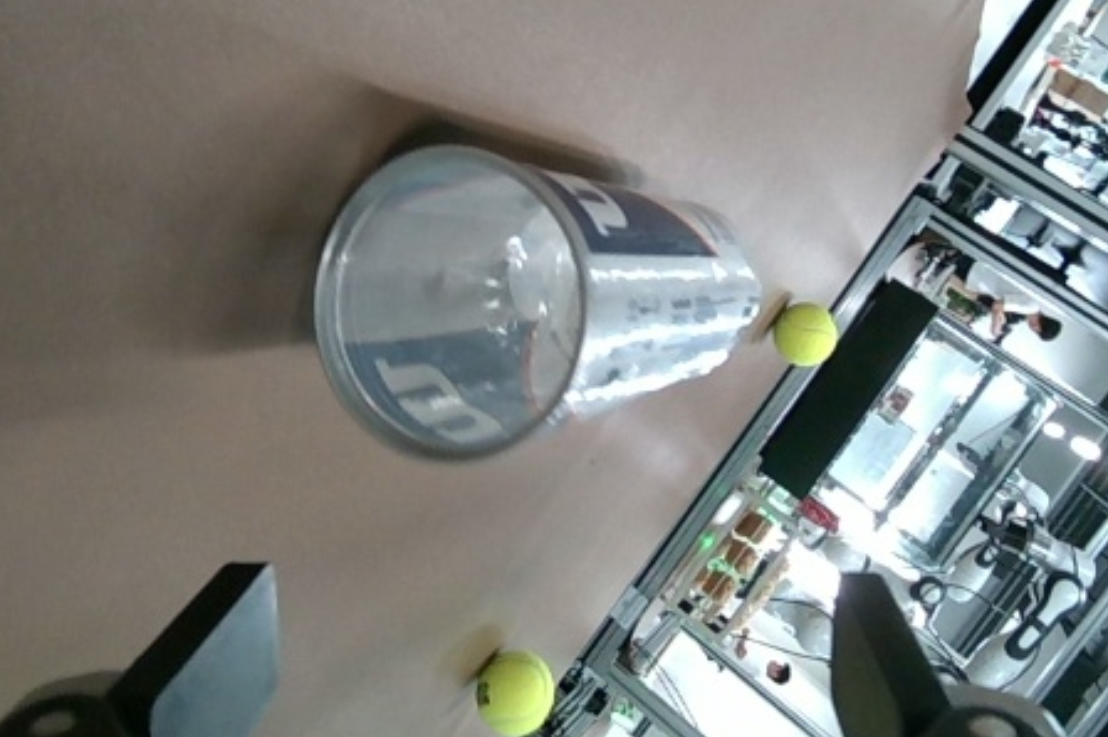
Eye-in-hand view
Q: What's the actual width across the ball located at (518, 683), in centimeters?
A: 6.4 cm
